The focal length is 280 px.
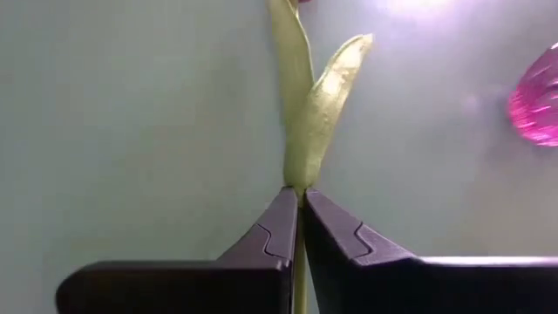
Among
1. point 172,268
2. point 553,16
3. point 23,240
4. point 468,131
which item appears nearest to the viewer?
point 172,268

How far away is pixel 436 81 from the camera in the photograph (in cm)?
16.7

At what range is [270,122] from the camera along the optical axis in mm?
144

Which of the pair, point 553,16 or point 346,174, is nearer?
point 346,174

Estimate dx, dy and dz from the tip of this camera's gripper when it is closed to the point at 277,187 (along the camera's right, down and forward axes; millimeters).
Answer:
(-10, -3, 25)

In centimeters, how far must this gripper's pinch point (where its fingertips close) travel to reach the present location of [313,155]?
2.1

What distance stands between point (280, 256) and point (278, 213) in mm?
23

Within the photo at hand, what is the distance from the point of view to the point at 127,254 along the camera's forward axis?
0.385 feet

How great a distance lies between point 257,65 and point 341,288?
0.12m

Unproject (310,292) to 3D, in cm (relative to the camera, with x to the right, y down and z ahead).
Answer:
(1.5, 6.0, 12.2)

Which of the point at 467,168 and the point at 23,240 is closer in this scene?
the point at 23,240

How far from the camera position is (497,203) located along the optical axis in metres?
0.15

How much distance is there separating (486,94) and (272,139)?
0.445ft

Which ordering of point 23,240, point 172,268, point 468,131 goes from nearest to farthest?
point 172,268 → point 23,240 → point 468,131

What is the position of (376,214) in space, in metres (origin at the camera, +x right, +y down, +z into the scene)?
(0.049, 0.029, 0.138)

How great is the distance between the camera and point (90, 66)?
139 millimetres

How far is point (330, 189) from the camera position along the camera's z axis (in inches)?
5.43

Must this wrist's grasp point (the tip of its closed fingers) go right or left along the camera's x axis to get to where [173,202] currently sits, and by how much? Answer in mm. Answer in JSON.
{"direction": "left", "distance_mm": 56}

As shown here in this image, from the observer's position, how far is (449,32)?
180mm

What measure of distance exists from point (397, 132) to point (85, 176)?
155mm

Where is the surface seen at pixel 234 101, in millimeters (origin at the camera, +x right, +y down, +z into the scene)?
(-21, -27, 144)

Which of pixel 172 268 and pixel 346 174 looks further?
pixel 346 174

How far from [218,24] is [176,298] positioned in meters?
0.15

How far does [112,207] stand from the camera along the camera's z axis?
0.400 feet

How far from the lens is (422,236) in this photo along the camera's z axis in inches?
5.44

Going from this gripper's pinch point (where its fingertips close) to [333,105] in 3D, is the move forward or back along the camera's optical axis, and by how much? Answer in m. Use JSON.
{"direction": "forward", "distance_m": 0.021}

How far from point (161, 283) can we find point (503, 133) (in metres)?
0.20
